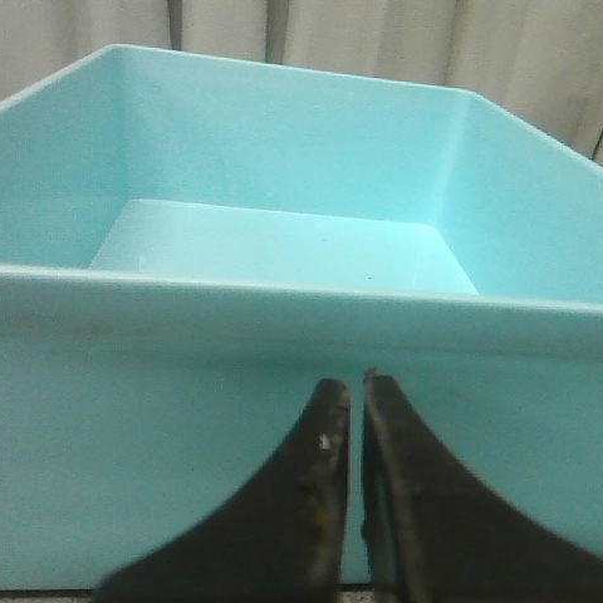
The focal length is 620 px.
For alignment with the box seen at 329,416, how should the TCP move sideways and vertically in the tool frame, in cm?

left by 0.4, up by 1.9

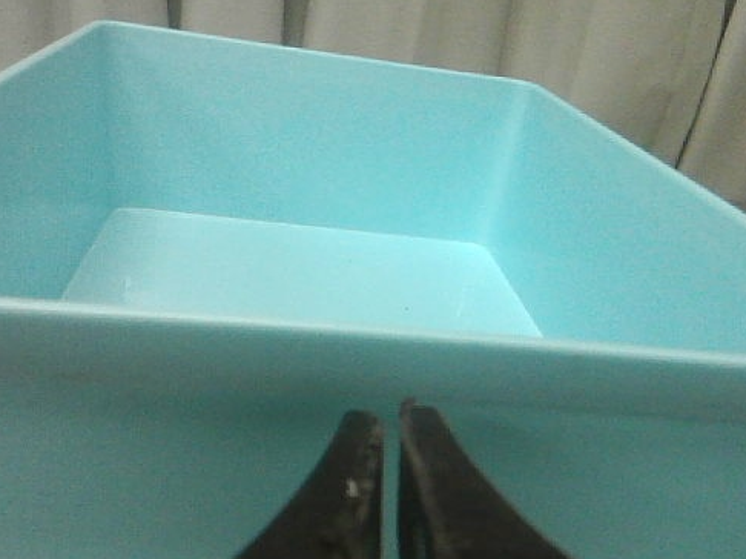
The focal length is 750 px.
For alignment with the box seen at 359,393, how should the TCP move sideways and vertically in the tool frame, in cm?

left by 0.5, up by 0.3

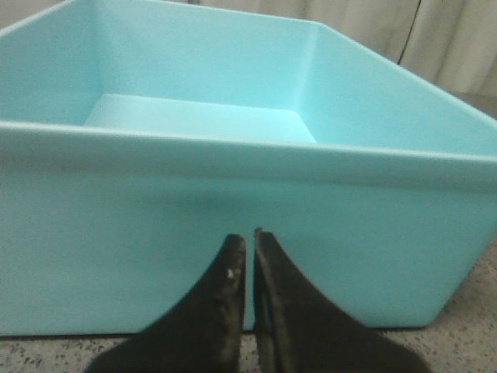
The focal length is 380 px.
For alignment with the box seen at 234,202, how should the TCP move sideways and vertically in the tool frame, in cm?

left by 0.5, up by 1.1

